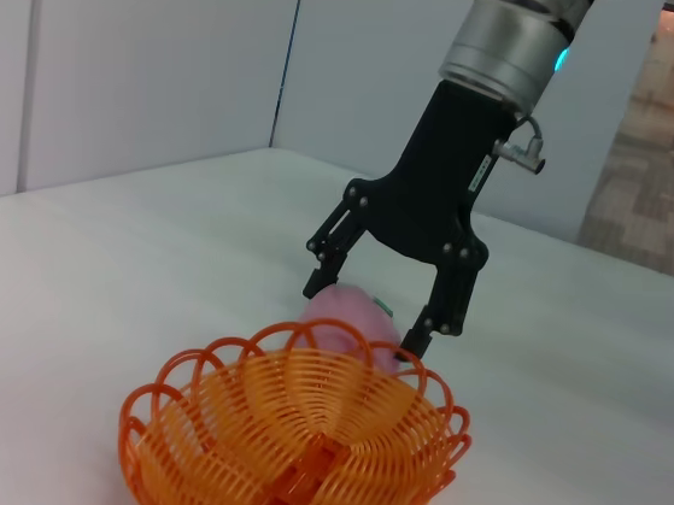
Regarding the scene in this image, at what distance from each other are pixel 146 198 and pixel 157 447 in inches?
14.39

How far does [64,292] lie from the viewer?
16.82 inches

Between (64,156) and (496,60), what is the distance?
1.219 ft

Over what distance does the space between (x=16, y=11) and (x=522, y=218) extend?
1.732 ft

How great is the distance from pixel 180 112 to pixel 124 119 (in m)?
0.074

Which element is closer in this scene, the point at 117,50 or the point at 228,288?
the point at 228,288

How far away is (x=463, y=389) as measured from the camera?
421mm

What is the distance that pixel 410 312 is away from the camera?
0.506 m

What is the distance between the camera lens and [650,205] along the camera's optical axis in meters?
3.384

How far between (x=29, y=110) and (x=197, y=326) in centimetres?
22.5

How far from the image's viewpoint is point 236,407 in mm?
320

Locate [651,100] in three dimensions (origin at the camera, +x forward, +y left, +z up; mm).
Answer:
(4263, -1817, 879)

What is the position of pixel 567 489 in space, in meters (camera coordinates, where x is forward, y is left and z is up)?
(0.352, -0.110, -0.113)

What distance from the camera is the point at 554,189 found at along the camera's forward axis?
77.9cm

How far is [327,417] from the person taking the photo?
0.341 m

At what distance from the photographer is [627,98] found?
0.736 meters

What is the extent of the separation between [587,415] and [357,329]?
15.3 cm

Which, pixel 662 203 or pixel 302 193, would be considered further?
pixel 662 203

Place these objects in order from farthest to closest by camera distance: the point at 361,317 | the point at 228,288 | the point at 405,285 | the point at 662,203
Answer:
the point at 662,203 > the point at 405,285 > the point at 228,288 > the point at 361,317

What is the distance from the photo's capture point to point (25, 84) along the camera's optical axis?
0.519m

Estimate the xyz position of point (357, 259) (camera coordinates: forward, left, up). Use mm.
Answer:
(579, -16, -6)

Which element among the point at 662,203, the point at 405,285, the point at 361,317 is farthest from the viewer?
the point at 662,203

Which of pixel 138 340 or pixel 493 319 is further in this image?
pixel 493 319
